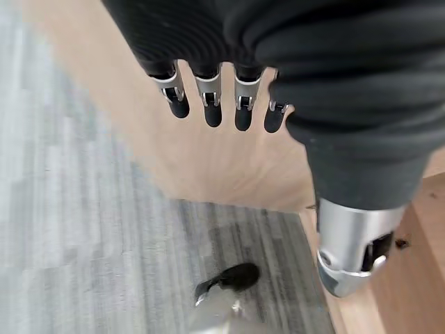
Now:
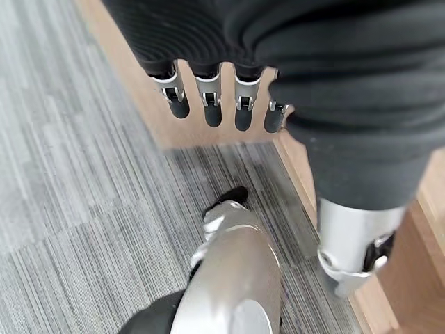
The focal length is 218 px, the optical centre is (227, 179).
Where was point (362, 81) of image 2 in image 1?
on the gripper
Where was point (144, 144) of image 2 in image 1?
[151, 187]
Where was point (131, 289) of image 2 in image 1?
out of view
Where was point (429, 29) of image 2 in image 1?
on the gripper
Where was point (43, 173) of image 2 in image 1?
[29, 197]
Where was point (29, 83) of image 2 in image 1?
[52, 100]
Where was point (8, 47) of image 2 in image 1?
[45, 62]
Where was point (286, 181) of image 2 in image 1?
[308, 269]
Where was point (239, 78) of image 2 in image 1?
on the gripper
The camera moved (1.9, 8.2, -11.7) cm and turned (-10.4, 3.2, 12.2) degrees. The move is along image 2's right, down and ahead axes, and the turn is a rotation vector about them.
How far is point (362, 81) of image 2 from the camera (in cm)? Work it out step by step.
In image 1: it moves with the camera, so can't triangulate
Estimated depth ≈ 4.6 cm
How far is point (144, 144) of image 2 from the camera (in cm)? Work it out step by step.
In image 1: (151, 187)
Lens distortion: small
Corrected for the turn = (151, 187) rotated by (10.4, -3.2, -12.2) degrees = (136, 165)
Disparity in y = 165 − 144 = 21 px
Pixels from centre = 165 − 179 = -14 px
Depth = (focal length × move down − pixels from centre × move ahead) ÷ disparity = (218 × 8.2 − (-14) × (-11.7)) ÷ 21 = (1787.6 − 163.8) ÷ 21 = 1623.8 ÷ 21 = 77.3 cm
